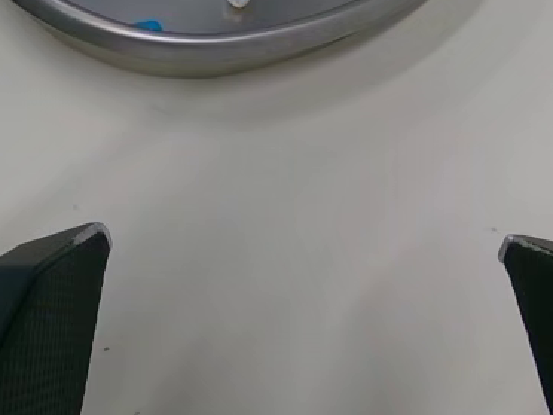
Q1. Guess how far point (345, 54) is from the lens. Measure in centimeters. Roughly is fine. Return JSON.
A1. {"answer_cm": 18}

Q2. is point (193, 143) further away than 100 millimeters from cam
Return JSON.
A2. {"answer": true}

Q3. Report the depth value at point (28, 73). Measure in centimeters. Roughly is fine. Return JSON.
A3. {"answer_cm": 16}

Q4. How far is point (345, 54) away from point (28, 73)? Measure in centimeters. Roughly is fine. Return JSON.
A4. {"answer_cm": 9}

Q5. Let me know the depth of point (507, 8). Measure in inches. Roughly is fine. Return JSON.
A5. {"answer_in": 8}

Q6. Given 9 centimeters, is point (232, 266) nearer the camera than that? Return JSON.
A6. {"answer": false}

